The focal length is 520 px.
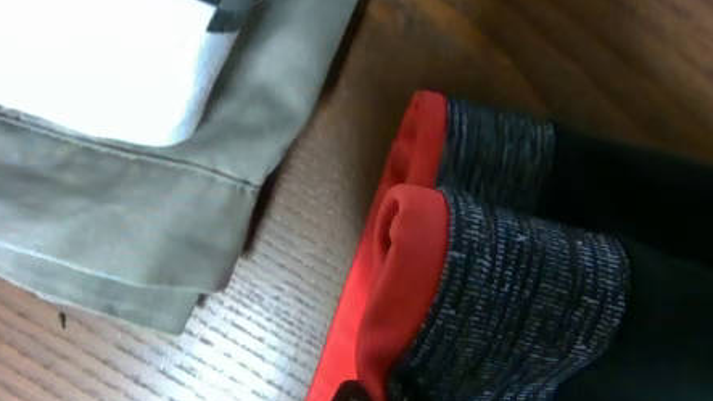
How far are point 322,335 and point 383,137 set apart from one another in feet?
0.240

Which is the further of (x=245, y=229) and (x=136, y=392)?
(x=136, y=392)

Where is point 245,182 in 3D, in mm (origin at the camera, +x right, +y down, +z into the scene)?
(-31, -5, 151)

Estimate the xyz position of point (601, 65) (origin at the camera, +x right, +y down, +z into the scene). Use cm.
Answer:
(8.6, -4.7, 18.0)

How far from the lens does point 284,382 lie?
0.616ft

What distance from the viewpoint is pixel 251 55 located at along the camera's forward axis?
154mm

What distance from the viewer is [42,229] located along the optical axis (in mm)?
142

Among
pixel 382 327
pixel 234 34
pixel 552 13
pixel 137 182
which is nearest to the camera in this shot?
pixel 382 327

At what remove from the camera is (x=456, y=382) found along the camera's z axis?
10.0cm

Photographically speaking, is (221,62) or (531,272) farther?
(221,62)

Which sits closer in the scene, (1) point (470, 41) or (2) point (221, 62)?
(2) point (221, 62)

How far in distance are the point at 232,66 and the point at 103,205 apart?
0.052 metres

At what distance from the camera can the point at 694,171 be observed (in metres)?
0.178

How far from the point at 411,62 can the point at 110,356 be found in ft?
0.485

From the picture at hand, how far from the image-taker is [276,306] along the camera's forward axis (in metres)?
0.186

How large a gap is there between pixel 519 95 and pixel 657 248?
2.85 inches

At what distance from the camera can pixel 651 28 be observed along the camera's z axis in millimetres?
180

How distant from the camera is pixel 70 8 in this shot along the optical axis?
10.4 centimetres

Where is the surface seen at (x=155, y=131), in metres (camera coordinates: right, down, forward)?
(-0.049, -0.017, 0.132)

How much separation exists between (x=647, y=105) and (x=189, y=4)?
0.509 feet

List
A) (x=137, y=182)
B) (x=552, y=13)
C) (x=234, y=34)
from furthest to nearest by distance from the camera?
1. (x=552, y=13)
2. (x=137, y=182)
3. (x=234, y=34)

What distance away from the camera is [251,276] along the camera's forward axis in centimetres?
18.5
